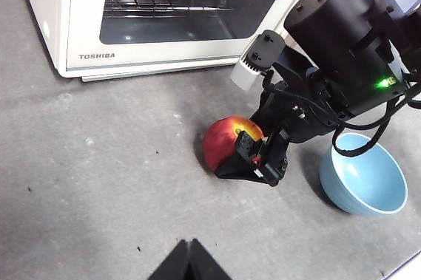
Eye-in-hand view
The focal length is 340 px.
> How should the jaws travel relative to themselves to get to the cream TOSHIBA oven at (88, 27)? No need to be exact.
left by 103 millimeters, up by 84 millimeters and forward by 265 millimeters
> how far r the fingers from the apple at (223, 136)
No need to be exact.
273 millimeters
